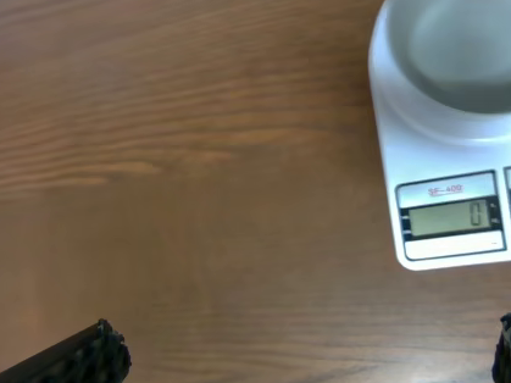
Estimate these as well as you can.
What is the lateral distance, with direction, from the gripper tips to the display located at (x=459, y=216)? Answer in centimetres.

Roughly 10.2 cm right.

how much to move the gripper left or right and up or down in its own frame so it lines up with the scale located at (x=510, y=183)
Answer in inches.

The gripper should go 5.3 in right and 1.1 in down.

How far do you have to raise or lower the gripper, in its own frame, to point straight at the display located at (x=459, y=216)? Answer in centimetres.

Move the gripper 5.3 cm down.

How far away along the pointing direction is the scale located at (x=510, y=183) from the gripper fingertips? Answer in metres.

That'd be 0.175 m.

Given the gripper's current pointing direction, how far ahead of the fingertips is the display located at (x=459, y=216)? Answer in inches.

Something like 6.8 in.

